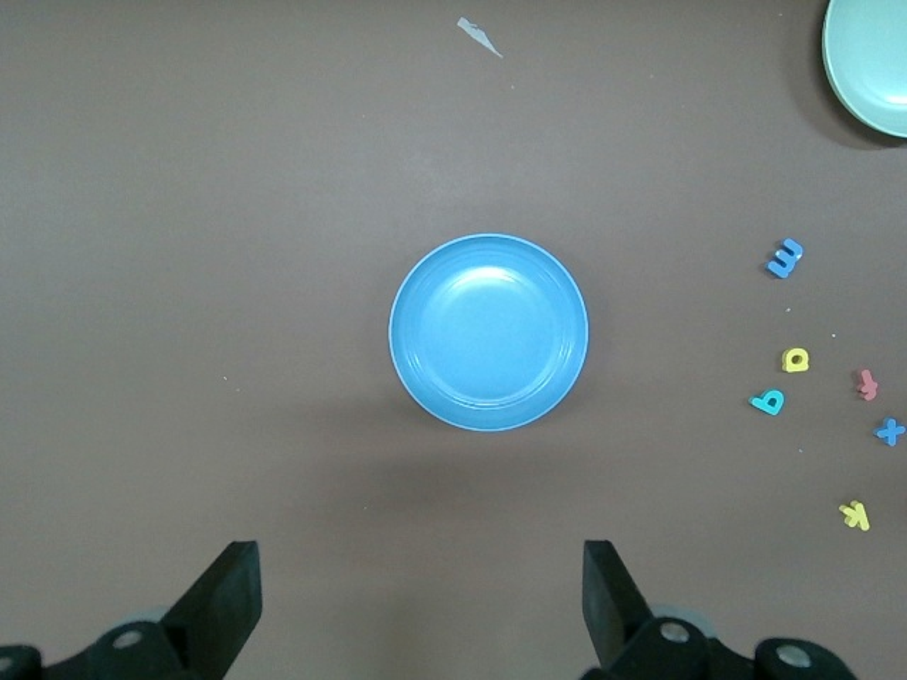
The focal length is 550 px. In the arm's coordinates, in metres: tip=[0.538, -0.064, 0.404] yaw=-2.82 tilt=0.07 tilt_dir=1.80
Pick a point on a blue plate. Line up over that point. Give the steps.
Blue plate: at (489, 325)
Going straight down, the gripper lands at: (450, 345)
Gap right in the picture ≈ 0.040 m
Gap up in the picture ≈ 0.019 m
Picture right, in the arm's axes = (cos(yaw), sin(yaw)) = (cos(-2.82), sin(-2.82)) = (-0.949, -0.316)
Picture up, in the arm's axes = (-sin(yaw), cos(yaw)) = (0.316, -0.949)
Move = gap right × picture right + gap up × picture up = 0.040 × (-0.949, -0.316) + 0.019 × (0.316, -0.949) = (-0.032, -0.031) m
Goal = tip + move = (0.538, -0.064) + (-0.032, -0.031) = (0.506, -0.095) m
Distance to move = √((-0.032)² + (-0.031)²) = 0.045 m
Lined up already (within 0.02 m)? 0.045 ≥ 0.02, so no
